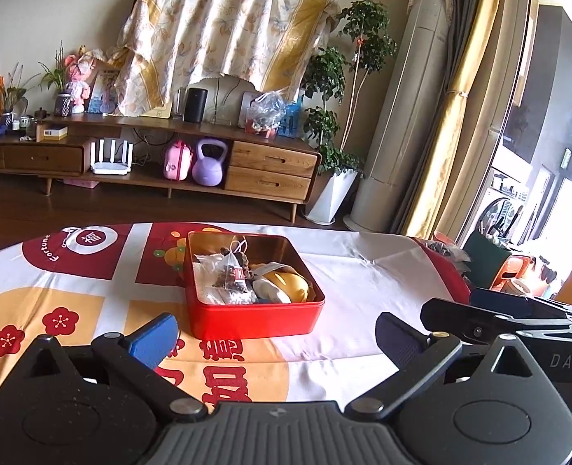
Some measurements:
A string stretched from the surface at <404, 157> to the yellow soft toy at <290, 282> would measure 1.6 meters.
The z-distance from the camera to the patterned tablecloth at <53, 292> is 0.3 meters.
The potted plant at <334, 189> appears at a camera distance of 1.9 meters.
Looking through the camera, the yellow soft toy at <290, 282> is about 0.4 meters away.
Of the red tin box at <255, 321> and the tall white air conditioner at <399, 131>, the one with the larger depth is the tall white air conditioner.
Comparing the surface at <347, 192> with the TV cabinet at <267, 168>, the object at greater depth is the surface at <347, 192>.
